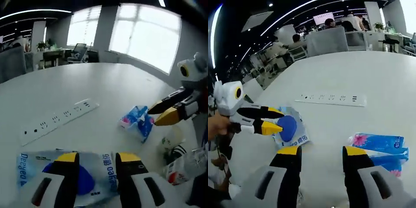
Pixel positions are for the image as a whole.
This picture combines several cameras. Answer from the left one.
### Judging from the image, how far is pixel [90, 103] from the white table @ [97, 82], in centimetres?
From pixel [90, 103] to the white table @ [97, 82] it is 18.5 cm.

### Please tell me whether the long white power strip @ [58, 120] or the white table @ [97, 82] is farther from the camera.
Of the long white power strip @ [58, 120] and the white table @ [97, 82], the more distant from the viewpoint is the white table.

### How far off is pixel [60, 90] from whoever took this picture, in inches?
Pixel [60, 90] sits 14.2 in from the camera.

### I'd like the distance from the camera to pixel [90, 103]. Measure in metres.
From the viewpoint of this photo, pixel [90, 103] is 0.330 m away.

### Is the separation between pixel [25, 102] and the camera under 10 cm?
nope

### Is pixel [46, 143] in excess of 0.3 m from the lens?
nope

